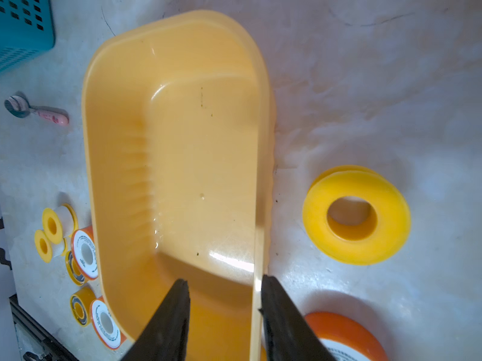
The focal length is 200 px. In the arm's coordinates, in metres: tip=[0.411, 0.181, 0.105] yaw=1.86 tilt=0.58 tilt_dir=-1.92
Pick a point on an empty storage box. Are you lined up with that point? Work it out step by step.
Empty storage box: at (118, 163)
Spot straight below the gripper: (277, 225)
Offset right in the image ≈ -0.152 m
Offset up in the image ≈ 0.046 m
Image right, in the arm's axes = (cos(yaw), sin(yaw)) = (cos(1.86), sin(1.86)) = (-0.285, 0.958)
Image up, in the arm's axes = (-sin(yaw), cos(yaw)) = (-0.958, -0.285)
Move = offset right × image right + offset up × image up = -0.152 × (-0.285, 0.958) + 0.046 × (-0.958, -0.285) = (-0.001, -0.159) m
Target = tip + move = (0.411, 0.181) + (-0.001, -0.159) = (0.410, 0.022) m
Length of the move = √((-0.001)² + (-0.159)²) = 0.159 m
Lined up (within 0.02 m)? 0.159 ≥ 0.02, so no
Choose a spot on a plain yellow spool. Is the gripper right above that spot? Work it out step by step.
Plain yellow spool: at (390, 218)
Spot straight below the gripper: (277, 225)
Offset right in the image ≈ 0.072 m
Offset up in the image ≈ 0.024 m
Image right, in the arm's axes = (cos(yaw), sin(yaw)) = (cos(1.86), sin(1.86)) = (-0.285, 0.958)
Image up, in the arm's axes = (-sin(yaw), cos(yaw)) = (-0.958, -0.285)
Move = offset right × image right + offset up × image up = 0.072 × (-0.285, 0.958) + 0.024 × (-0.958, -0.285) = (-0.044, 0.062) m
Target = tip + move = (0.411, 0.181) + (-0.044, 0.062) = (0.367, 0.243) m
Length of the move = √((-0.044)² + 0.062²) = 0.076 m
Lined up (within 0.02 m)? 0.076 ≥ 0.02, so no
